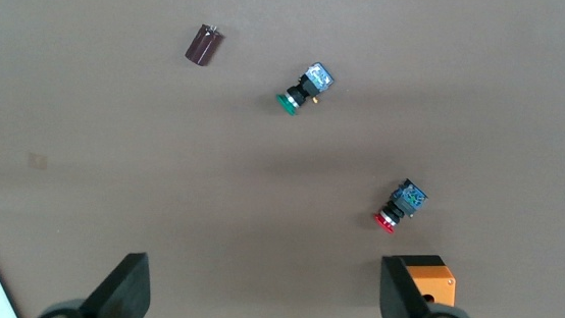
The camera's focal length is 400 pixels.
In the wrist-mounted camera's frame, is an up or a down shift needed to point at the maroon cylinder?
Up.
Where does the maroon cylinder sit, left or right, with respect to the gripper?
Left.
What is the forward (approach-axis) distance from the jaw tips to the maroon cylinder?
About 15.2in.
